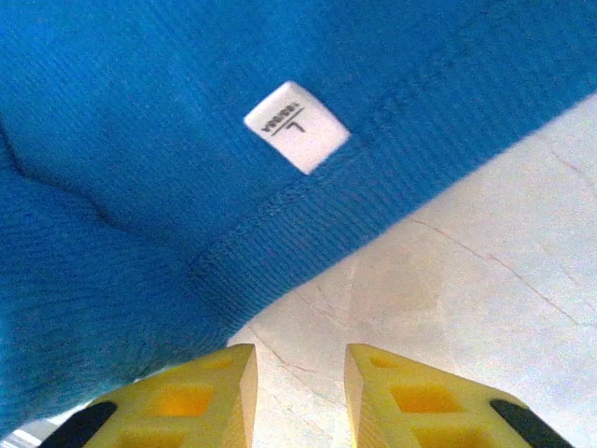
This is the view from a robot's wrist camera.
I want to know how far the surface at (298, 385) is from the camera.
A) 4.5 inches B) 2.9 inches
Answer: A
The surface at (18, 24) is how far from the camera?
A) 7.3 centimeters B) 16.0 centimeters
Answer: A
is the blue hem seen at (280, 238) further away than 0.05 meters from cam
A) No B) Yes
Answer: B
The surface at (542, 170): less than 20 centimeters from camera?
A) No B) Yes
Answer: B
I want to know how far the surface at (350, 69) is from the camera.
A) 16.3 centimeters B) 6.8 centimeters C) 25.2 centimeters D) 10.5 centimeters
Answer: B
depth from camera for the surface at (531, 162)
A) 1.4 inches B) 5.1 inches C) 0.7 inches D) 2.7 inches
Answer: D
